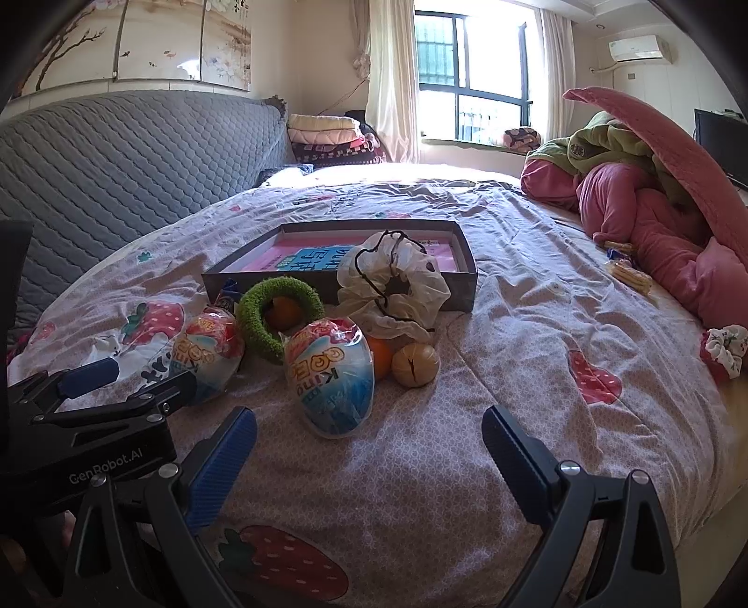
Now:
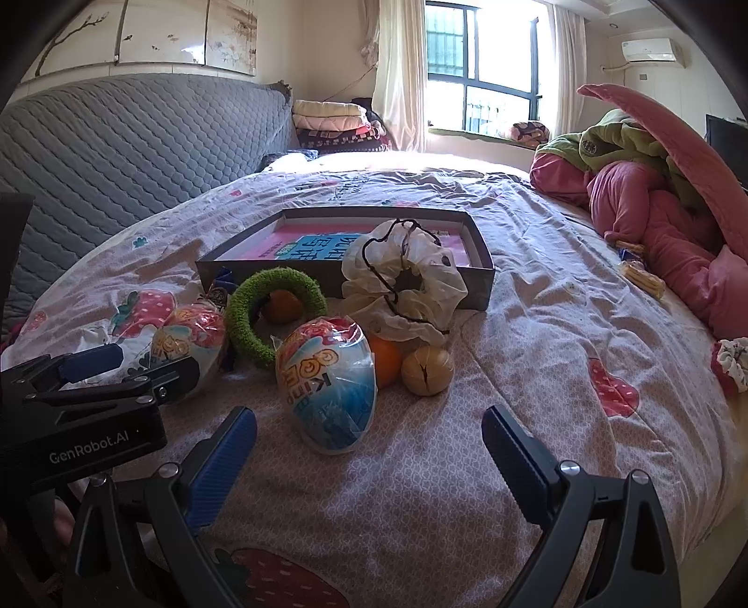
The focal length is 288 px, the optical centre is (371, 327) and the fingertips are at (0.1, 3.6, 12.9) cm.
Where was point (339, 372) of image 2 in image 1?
[345, 367]
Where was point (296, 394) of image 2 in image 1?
[307, 385]
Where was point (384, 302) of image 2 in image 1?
[374, 305]
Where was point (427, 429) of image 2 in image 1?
[415, 415]
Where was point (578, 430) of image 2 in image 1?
[557, 413]
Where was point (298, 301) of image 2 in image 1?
[298, 307]
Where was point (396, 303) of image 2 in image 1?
[386, 306]
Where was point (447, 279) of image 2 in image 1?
[432, 283]
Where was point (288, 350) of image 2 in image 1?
[298, 346]
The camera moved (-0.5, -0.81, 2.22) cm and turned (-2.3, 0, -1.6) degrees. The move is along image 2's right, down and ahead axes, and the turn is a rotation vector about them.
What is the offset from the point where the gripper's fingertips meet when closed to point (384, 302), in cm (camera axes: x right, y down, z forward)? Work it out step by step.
In image 1: (374, 305)
Lens distortion: small
Corrected for the turn = (374, 305) rotated by (2.3, 0, 1.6) degrees = (375, 293)
Parallax in x = 375 - 384 = -9 px, too small to triangulate
Depth by eye ~ 17.7 cm
Right of the camera = (x - centre x) * depth / focal length = (384 - 371) * 17.7 / 288 = 0.8 cm
Down from the camera = (y - centre y) * depth / focal length = (302 - 327) * 17.7 / 288 = -1.5 cm
Offset = (right, down, depth) - fingertips = (0.8, -1.5, 17.7) - (0.1, 3.6, 12.9) = (0.7, -5.1, 4.8) cm
Is that point where the fingertips would close? no
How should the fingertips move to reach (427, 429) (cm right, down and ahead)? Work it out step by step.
In image 1: (415, 415)
Lens distortion: too large to triangulate
Depth by eye ~ 14.9 cm
Right of the camera ~ 3.1 cm
Down from the camera ~ 5.6 cm
Offset = (right, down, depth) - fingertips = (3.1, 5.6, 14.9) - (0.1, 3.6, 12.9) = (3.0, 2.0, 2.0) cm
Is that point where the fingertips would close? no
